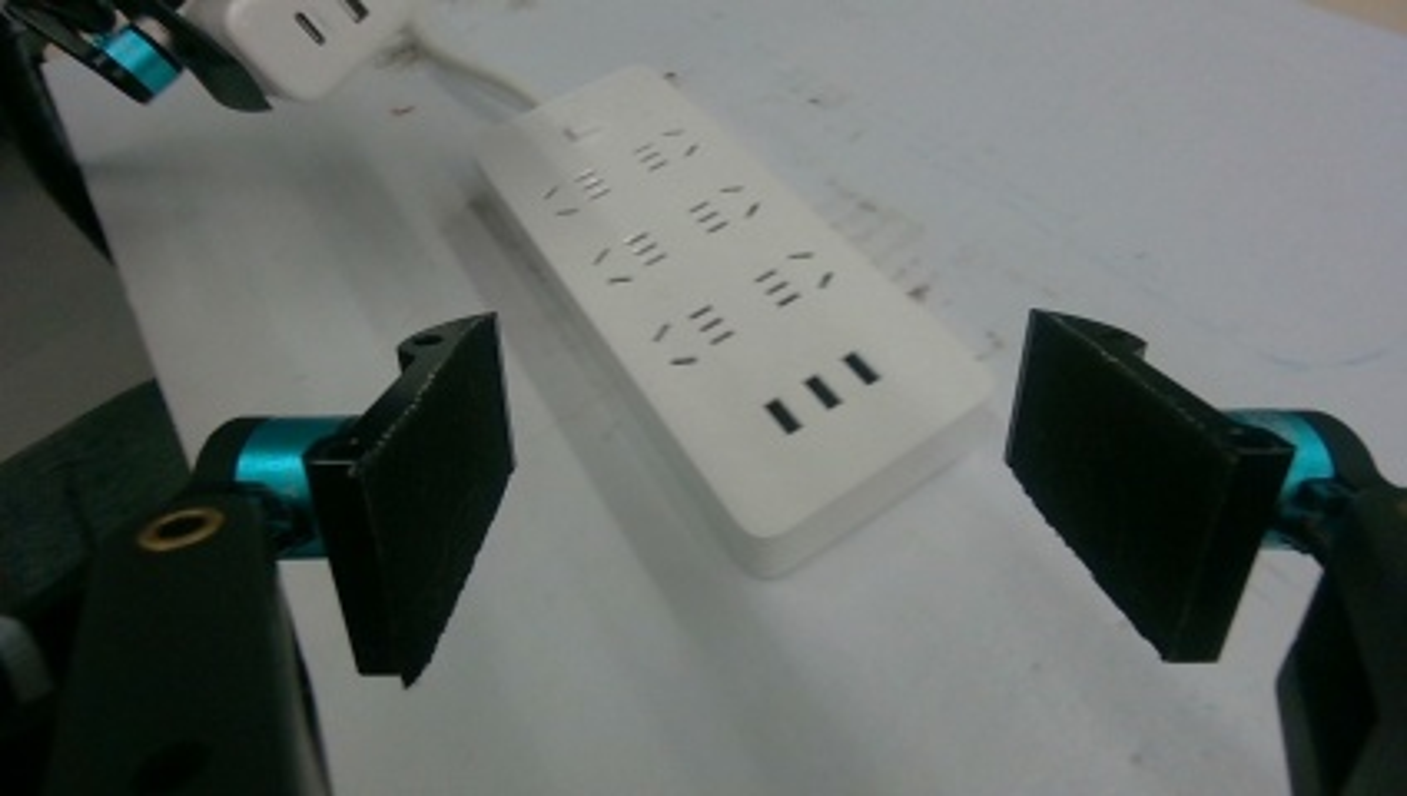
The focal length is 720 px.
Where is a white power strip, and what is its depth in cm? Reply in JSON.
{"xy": [808, 389], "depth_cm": 21.0}
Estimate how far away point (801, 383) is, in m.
0.212
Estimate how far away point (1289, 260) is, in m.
0.253
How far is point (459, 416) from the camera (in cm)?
9.5
